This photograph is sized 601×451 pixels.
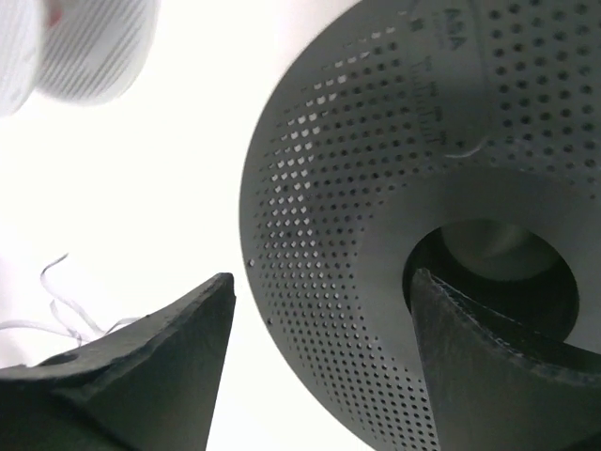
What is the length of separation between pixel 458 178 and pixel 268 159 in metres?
0.071

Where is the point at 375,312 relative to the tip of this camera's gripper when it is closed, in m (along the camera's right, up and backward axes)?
(0.021, -0.015, -0.009)

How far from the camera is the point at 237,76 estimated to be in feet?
0.744

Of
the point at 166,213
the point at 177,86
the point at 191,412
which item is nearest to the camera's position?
the point at 191,412

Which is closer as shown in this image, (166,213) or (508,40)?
(508,40)

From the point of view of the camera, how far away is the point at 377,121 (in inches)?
5.19

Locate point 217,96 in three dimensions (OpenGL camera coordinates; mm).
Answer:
(-48, 75, -239)

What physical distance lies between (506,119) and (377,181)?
44mm

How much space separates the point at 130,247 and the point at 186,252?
0.209 feet

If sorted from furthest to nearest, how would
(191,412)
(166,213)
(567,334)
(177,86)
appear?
(166,213) → (177,86) → (567,334) → (191,412)

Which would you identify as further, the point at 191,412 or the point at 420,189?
the point at 420,189

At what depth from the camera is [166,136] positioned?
0.272 m

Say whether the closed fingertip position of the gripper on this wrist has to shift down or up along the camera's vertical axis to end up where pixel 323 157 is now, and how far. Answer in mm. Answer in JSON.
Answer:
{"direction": "up", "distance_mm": 44}

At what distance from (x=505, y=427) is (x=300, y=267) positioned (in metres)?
0.107

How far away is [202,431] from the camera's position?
110 millimetres

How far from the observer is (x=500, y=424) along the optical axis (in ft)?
0.232

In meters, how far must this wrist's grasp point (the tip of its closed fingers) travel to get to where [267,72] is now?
0.123

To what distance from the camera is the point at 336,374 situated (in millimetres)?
179

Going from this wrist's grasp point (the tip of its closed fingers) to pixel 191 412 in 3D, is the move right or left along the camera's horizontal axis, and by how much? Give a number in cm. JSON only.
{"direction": "left", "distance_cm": 3.5}

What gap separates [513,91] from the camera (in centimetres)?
10.7

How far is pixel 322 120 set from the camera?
5.57 inches

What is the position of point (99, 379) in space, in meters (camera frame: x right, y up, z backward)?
(-0.030, -0.023, -0.062)

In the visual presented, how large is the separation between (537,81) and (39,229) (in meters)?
0.438

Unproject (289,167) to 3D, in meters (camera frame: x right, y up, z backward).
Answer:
(-0.004, 0.022, -0.153)

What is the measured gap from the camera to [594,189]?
0.103 meters

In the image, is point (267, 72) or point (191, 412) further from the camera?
point (267, 72)

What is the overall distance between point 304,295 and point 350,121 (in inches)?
2.94
